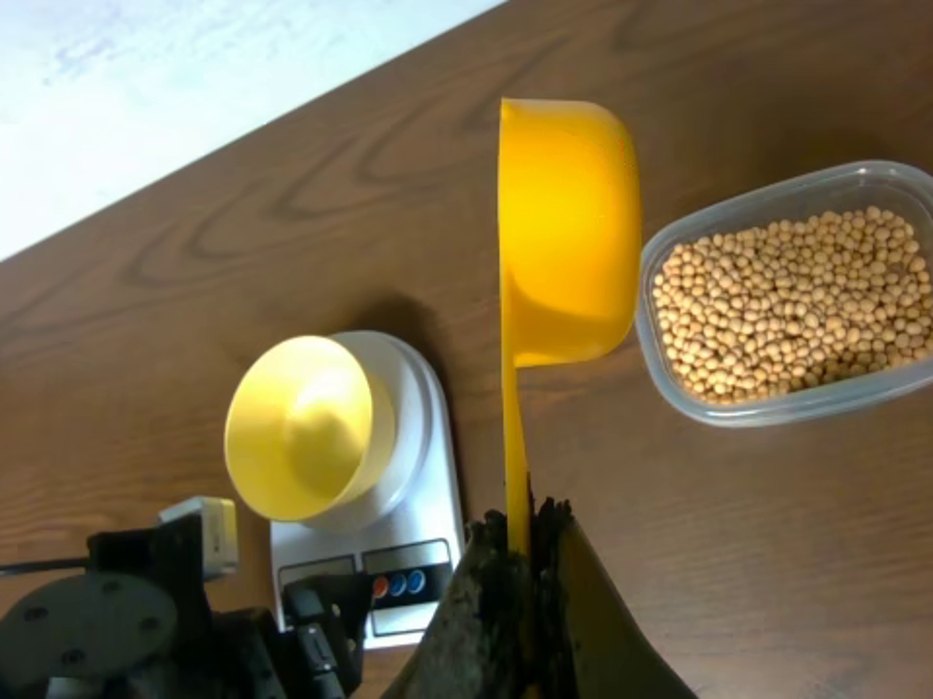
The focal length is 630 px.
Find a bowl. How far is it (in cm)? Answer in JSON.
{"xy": [875, 183], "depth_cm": 31.8}
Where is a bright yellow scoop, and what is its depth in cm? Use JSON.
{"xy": [568, 191], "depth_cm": 10.7}
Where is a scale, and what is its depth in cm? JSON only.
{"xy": [387, 536], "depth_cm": 42.6}
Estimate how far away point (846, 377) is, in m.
0.317
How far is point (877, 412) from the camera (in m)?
0.351
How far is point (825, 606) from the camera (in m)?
0.338
